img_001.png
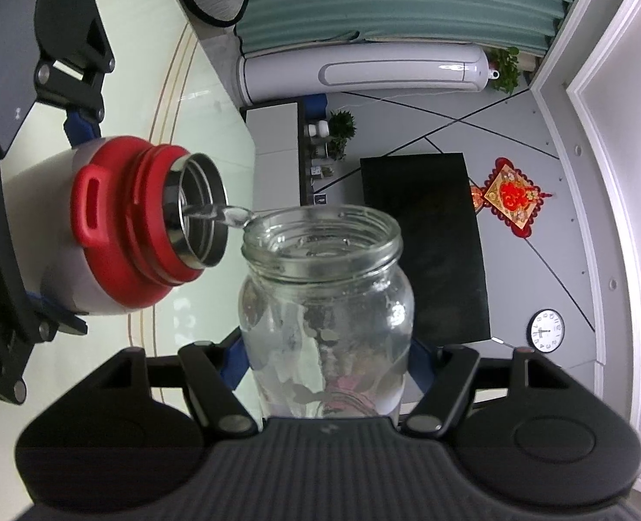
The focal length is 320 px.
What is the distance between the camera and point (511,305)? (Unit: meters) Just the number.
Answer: 1.69
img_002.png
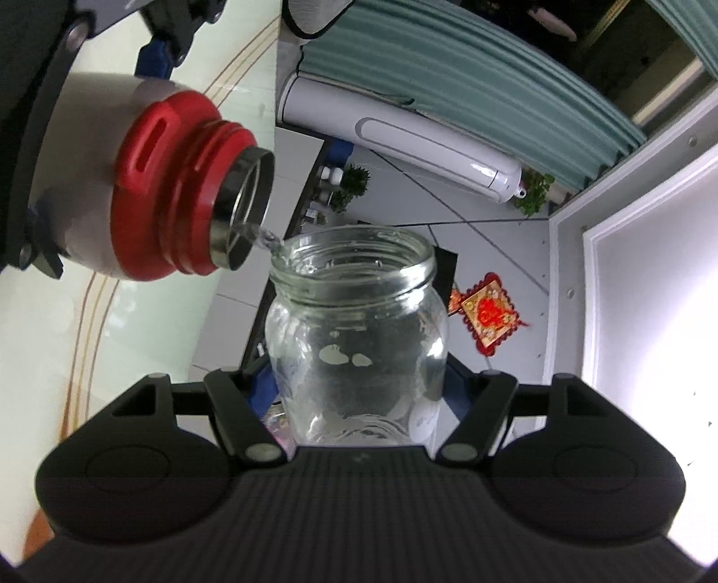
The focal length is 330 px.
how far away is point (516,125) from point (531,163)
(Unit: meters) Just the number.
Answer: 0.35
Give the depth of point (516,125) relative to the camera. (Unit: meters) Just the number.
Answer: 1.87
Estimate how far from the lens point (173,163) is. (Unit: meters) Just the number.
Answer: 0.09
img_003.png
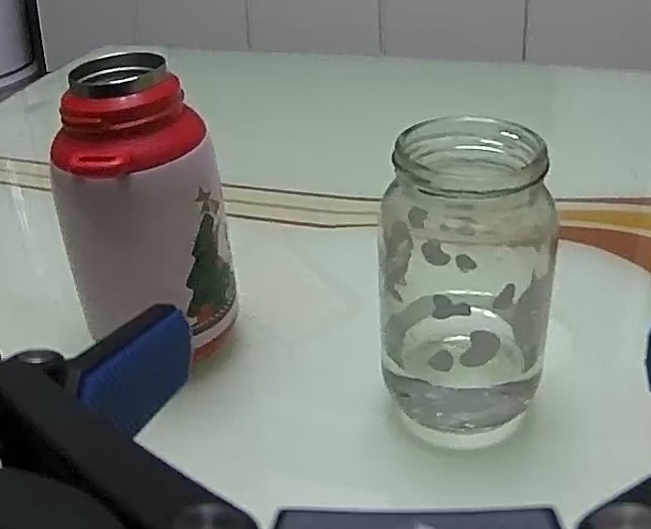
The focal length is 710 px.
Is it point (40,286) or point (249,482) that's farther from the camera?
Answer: point (40,286)
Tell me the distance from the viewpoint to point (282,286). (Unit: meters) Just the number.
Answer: 0.38
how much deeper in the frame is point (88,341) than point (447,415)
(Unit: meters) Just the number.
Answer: 0.08
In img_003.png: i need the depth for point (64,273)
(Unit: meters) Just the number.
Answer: 0.40
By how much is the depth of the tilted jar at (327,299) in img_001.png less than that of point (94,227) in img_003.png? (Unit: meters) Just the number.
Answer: 0.19
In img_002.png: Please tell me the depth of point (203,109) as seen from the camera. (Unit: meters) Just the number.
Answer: 0.10
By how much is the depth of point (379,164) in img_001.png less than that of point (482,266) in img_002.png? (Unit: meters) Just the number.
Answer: 0.34
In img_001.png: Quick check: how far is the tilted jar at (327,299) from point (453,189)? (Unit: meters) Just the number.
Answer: 1.90
